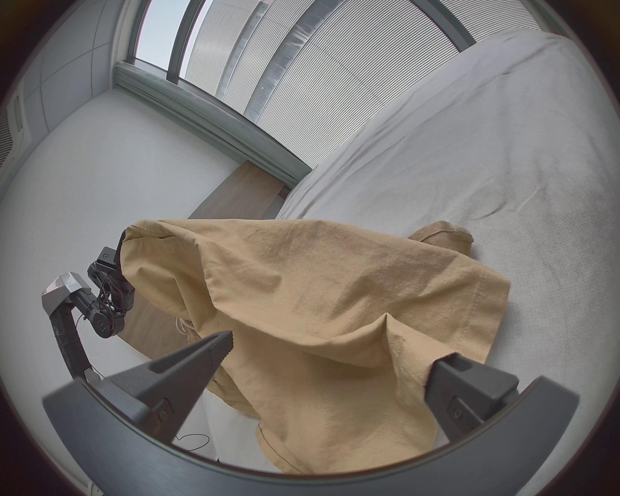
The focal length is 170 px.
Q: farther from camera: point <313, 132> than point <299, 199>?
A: Yes.
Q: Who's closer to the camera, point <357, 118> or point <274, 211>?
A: Point <357, 118>.
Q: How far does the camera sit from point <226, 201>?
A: ~1067 millimeters.
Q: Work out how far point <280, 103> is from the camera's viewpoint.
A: ~951 millimeters.
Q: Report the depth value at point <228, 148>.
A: ~1188 millimeters.
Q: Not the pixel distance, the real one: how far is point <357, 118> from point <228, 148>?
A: ~1029 millimeters.
